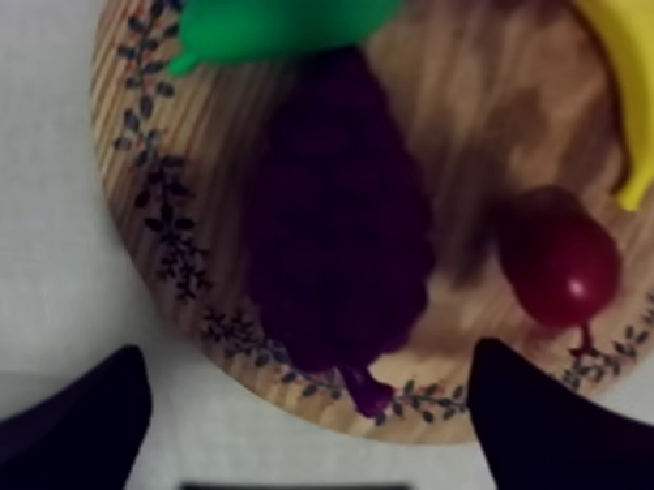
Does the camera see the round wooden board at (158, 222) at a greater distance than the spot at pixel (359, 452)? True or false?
False.
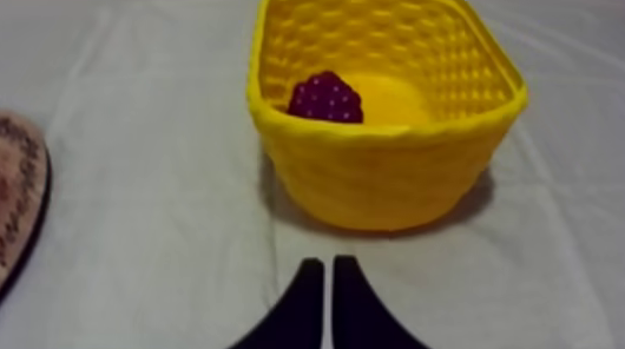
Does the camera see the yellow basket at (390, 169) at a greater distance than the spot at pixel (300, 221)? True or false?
False.
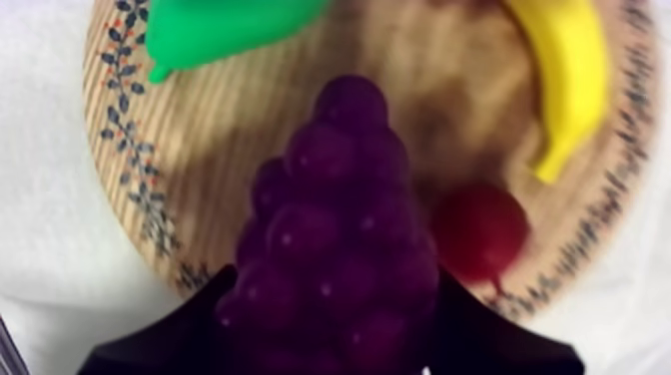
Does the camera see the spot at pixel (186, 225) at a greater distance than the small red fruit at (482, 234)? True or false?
True.
